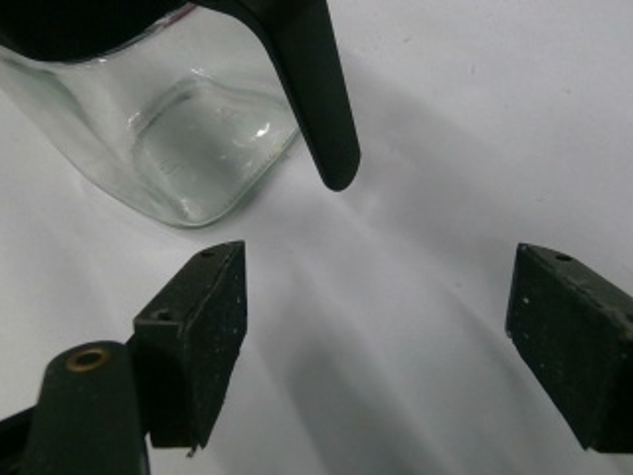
Tell me the distance from the viewpoint to pixel x=68, y=94. Roughly is fine.
Answer:
Close to 19 centimetres.
Pixel x=550, y=317 and pixel x=455, y=420: which one is nearer to the camera?
Answer:
Pixel x=550, y=317 is the nearer one.
What depth would a depth sensor at the camera report for pixel x=240, y=377? Roughly is fine.
Answer:
About 12 centimetres.
How far into the scene is pixel x=412, y=125, counting from the camera? Roughly is fine.
Answer:
It's roughly 15 centimetres from the lens.
So how far away from us is pixel x=244, y=101 in this picture? Roughly is fine.
Answer:
Maybe 17 centimetres.
I'd like the distance from the camera to pixel x=159, y=418. Roughly is fine.
Answer:
Approximately 6 centimetres.
How long would a straight line from pixel x=244, y=101 to pixel x=240, y=377 be? Roughly is fine.
Answer:
That's roughly 11 centimetres.
